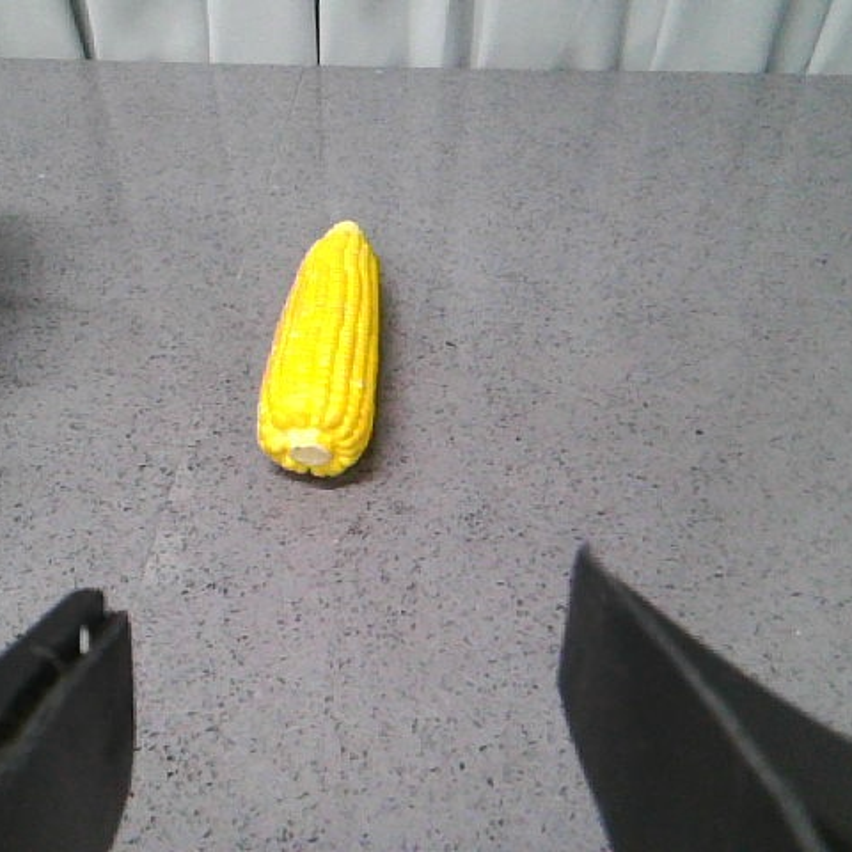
Query: Say how far the tool tip is from the corn at (320, 377). Measure in inches. A rough figure will do.
Result: 10
